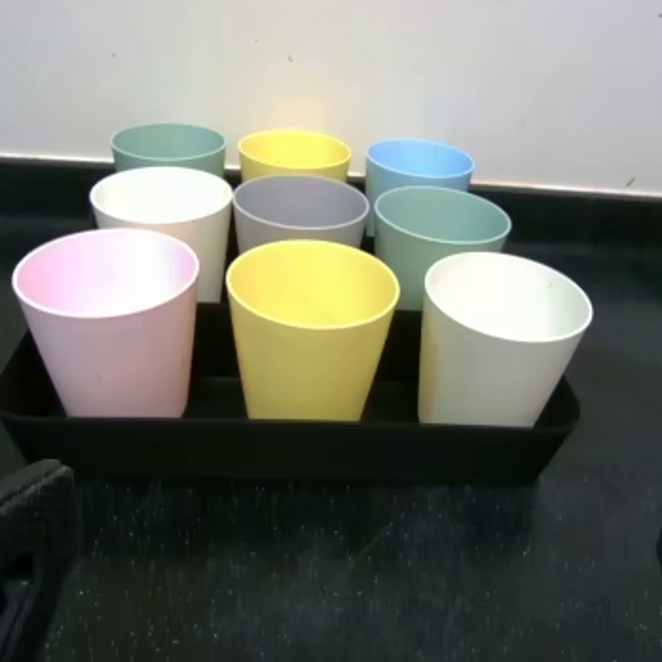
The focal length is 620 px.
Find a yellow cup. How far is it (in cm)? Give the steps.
Pixel: (315, 291)
Edge pixels: (312, 241), (312, 418)
Span in the image = 418 - 241 = 177 px
Physical span ≈ 8.4 cm
Distance = focal length * physical span / span in the image = 620 * 8.4 / 177 = 29.4 cm
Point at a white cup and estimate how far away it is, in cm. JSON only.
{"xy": [505, 308], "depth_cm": 30.7}
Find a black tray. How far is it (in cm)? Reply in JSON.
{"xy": [209, 442], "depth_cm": 26.4}
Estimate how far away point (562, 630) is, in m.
0.238
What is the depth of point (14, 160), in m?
0.443
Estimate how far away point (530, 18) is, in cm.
42.9
